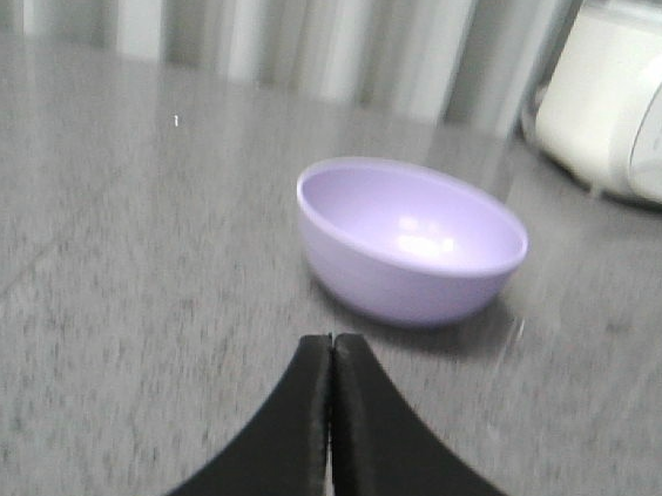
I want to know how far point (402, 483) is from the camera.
68 mm
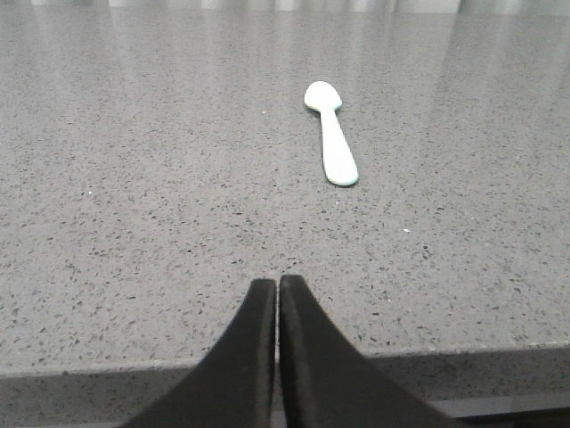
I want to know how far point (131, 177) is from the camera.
294 mm
